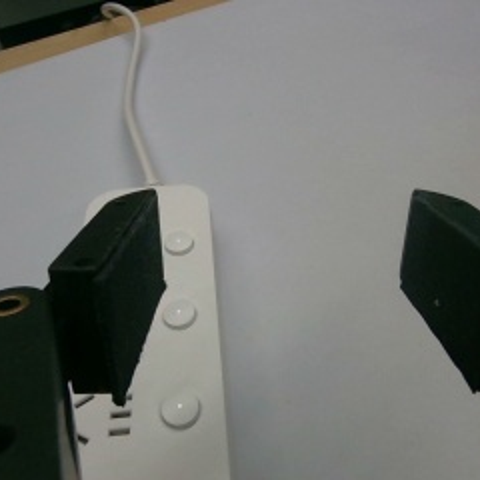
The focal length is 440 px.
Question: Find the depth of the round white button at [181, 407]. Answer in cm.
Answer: About 16.5 cm.

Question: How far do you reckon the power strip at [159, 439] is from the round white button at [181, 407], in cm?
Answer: About 1.3 cm.

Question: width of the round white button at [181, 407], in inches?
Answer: About 0.6 in.

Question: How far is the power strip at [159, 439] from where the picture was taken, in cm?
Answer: About 15.8 cm.

